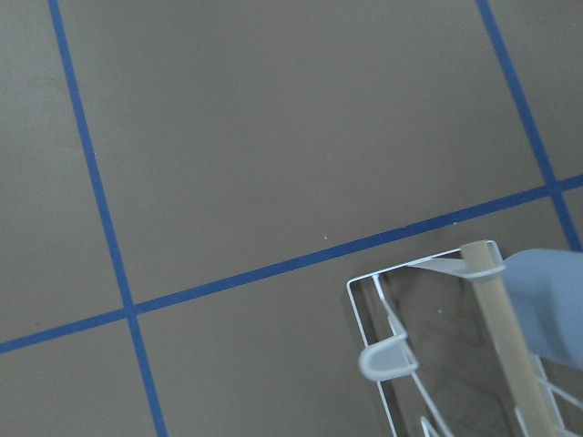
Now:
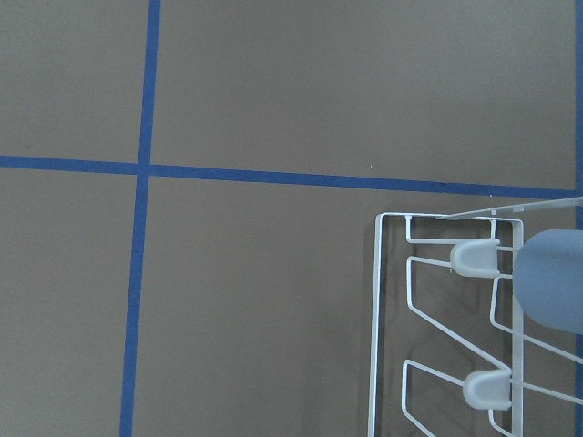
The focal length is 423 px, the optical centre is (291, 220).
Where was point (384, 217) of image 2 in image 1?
[352, 283]
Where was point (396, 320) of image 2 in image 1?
[401, 378]
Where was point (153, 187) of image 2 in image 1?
[143, 324]
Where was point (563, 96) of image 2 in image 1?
[497, 94]
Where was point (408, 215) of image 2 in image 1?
[375, 274]
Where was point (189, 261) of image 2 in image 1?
[193, 380]
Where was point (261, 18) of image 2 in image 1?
[185, 141]
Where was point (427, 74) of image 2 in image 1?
[351, 130]
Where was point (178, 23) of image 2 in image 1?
[119, 174]
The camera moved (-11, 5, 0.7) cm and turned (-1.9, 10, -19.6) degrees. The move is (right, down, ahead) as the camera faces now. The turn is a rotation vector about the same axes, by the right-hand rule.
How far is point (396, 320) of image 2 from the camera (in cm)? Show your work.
Same point in image 1: (401, 378)
Lens distortion: small
Corrected for the turn = (401, 378) rotated by (1.9, -10, 19.6) degrees = (271, 374)
Disparity in x = 271 - 396 = -125 px
Pixels from centre = 271 - 291 = -20 px
Depth = (focal length * move right - pixels from centre * move ahead) / disparity = (423 * (-11) - (-20) * 0.7) / (-125) = (-4653 - (-14)) / (-125) = -4639 / (-125) = 37.1 cm
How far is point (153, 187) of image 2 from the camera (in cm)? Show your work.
Same point in image 1: (143, 324)
Lens distortion: small
Corrected for the turn = (143, 324) rotated by (1.9, -10, 19.6) degrees = (29, 245)
Disparity in x = 29 - 153 = -124 px
Pixels from centre = 29 - 291 = -262 px
Depth = (focal length * move right - pixels from centre * move ahead) / disparity = (423 * (-11) - (-262) * 0.7) / (-124) = (-4653 - (-183.4)) / (-124) = -4469.6 / (-124) = 36.0 cm
